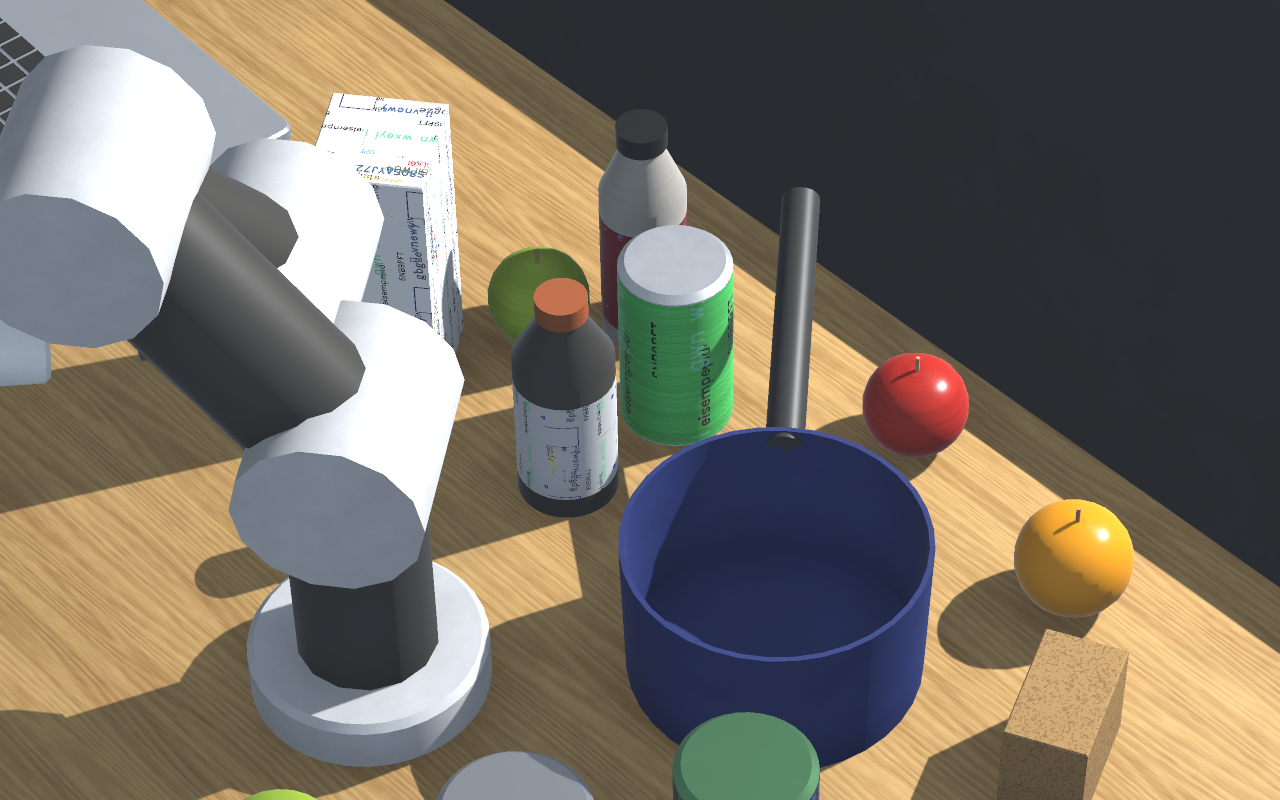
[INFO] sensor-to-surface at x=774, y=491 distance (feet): 6.9
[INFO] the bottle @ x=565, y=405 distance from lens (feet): 6.8
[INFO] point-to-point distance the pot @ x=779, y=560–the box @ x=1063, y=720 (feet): 0.7
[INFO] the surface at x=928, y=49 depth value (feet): 8.0
